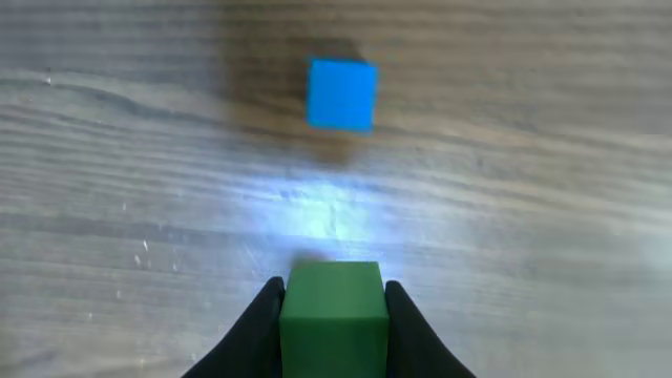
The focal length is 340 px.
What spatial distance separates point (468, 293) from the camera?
0.202 metres

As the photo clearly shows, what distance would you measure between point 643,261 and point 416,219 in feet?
0.458

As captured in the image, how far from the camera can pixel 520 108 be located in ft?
0.547

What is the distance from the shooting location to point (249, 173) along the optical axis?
17.4 cm

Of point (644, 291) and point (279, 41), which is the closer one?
point (279, 41)

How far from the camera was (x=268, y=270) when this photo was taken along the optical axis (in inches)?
7.59

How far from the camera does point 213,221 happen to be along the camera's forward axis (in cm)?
18.2

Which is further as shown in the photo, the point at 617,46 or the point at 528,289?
the point at 528,289

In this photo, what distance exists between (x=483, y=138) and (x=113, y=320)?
0.756 feet

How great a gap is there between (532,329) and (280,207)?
0.173 m

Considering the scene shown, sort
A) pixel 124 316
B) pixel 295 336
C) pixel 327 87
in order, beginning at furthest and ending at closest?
1. pixel 124 316
2. pixel 327 87
3. pixel 295 336

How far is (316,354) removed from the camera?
78mm

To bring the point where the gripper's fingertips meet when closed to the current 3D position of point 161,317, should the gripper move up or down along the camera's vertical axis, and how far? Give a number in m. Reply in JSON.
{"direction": "down", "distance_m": 0.043}

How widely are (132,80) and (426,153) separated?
0.473 feet

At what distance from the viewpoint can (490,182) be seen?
0.586ft

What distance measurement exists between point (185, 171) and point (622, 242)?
0.243 meters

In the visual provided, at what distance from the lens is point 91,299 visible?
0.196m

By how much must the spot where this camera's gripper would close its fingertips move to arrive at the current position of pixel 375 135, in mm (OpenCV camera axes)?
(20, -59, 71)

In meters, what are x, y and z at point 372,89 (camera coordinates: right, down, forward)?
(0.015, -0.041, 0.135)

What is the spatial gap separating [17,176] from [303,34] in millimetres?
160

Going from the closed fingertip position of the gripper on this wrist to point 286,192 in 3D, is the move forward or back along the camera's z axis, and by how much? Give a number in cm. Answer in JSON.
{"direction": "forward", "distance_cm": 7.9}

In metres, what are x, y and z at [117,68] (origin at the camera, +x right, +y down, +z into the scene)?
(-0.100, -0.057, 0.157)

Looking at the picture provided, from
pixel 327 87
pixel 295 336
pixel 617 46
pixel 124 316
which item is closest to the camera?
pixel 295 336

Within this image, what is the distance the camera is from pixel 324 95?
13.7cm

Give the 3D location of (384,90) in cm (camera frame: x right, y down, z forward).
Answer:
(2.4, -4.8, 16.3)

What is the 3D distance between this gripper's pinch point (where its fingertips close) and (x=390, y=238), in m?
0.094

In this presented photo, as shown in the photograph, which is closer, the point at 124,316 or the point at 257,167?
the point at 257,167
